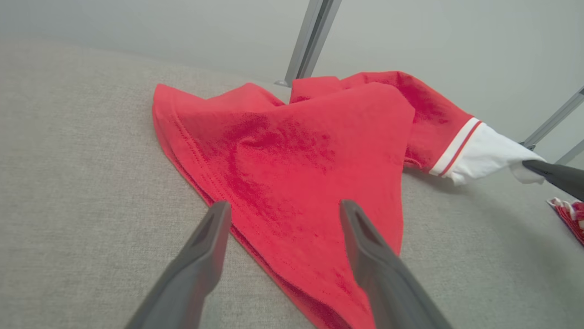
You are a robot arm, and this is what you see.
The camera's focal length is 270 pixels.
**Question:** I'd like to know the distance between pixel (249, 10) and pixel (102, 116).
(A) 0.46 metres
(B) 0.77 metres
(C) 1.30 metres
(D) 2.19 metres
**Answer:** A

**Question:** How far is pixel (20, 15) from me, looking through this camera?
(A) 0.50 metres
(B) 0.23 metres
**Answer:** A

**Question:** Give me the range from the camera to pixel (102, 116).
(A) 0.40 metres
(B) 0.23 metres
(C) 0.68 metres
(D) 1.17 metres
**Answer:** B

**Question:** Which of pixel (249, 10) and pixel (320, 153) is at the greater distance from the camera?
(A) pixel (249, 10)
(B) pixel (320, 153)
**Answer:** A

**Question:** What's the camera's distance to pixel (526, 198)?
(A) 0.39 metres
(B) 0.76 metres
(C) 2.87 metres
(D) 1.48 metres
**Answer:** A

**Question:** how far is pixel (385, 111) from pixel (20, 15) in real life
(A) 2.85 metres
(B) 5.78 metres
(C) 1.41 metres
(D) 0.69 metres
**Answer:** D

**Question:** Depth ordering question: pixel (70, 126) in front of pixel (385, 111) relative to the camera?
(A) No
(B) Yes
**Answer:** B

